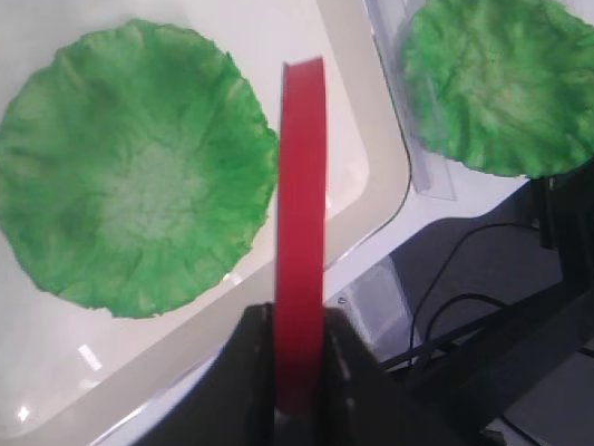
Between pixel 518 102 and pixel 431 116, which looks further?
pixel 431 116

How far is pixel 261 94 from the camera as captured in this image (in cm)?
27.1

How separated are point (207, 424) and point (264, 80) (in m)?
0.220

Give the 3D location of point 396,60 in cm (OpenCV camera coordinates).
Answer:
(5.7, -9.3, 31.0)

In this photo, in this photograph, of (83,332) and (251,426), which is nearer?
(251,426)

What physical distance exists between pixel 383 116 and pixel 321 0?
6.9cm

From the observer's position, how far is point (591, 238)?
45.9cm

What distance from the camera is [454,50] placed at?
12.03 inches

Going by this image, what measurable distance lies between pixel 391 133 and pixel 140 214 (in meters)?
0.146

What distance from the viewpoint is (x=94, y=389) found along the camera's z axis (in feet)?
0.841

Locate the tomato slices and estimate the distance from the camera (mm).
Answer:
[302, 217], 92 mm

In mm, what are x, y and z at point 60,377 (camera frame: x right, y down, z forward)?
(-106, 69, 248)

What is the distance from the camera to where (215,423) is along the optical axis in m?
0.075

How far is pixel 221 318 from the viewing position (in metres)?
0.274

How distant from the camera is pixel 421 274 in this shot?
2.457ft

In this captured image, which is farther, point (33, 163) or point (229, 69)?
point (229, 69)

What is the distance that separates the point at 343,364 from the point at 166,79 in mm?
165

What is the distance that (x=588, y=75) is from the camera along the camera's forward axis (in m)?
0.262
